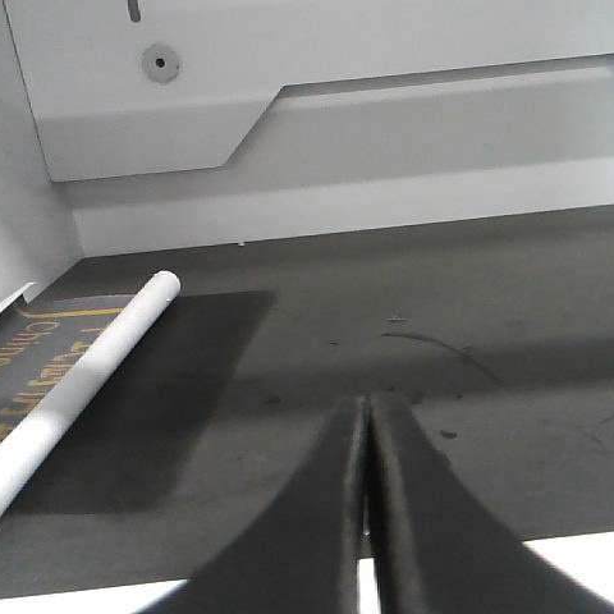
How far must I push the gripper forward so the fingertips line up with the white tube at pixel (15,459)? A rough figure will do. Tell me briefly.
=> About 269 mm, forward only.
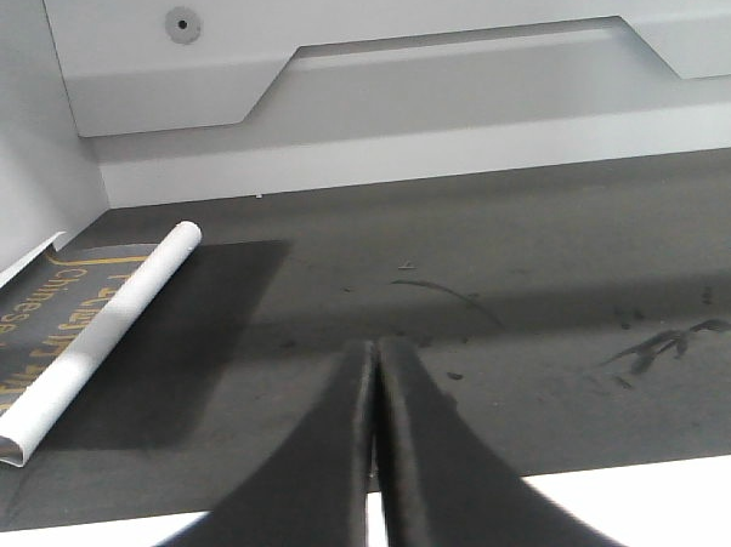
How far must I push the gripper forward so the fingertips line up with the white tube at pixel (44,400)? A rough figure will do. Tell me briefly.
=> About 270 mm, forward only.
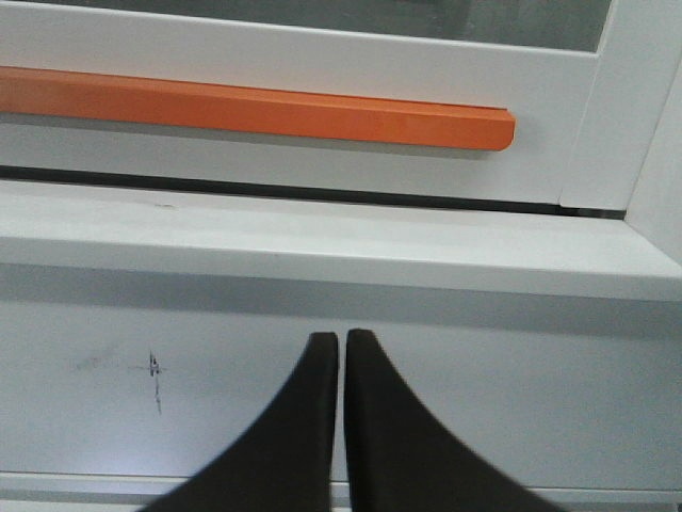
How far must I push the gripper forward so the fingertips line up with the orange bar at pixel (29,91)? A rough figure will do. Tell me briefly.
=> About 215 mm, forward only.
